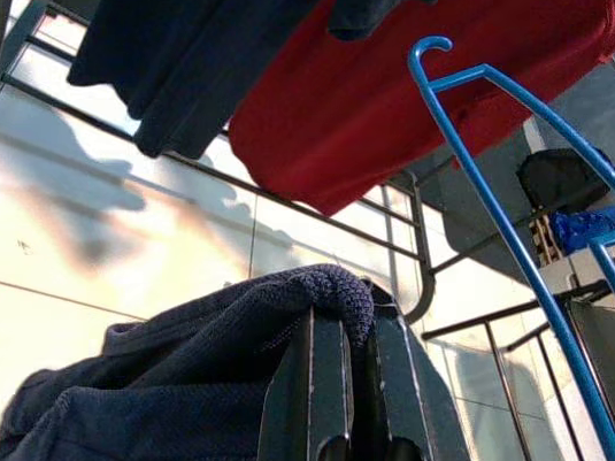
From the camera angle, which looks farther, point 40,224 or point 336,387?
point 40,224

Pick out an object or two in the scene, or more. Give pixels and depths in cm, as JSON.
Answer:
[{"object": "navy cloth", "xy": [173, 402], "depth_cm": 11.0}]

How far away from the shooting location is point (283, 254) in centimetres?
106.0

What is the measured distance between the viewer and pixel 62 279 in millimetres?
771

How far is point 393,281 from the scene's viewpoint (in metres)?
1.27

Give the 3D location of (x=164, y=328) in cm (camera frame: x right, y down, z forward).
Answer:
(-4.8, 3.3, 15.9)

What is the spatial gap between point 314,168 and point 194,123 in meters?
0.24

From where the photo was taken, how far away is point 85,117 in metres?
0.89

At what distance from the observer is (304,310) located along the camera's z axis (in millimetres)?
92

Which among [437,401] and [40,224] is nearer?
[437,401]

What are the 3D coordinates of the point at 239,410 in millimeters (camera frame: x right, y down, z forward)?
(-15, 39, 103)

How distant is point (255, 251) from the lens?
3.332 ft

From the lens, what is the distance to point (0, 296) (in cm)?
70.9

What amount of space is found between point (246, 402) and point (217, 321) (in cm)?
1.9

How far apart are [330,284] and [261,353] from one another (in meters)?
0.03

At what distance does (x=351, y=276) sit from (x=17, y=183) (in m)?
0.85

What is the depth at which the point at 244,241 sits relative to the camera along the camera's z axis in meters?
1.00

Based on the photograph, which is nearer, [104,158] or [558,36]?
[558,36]
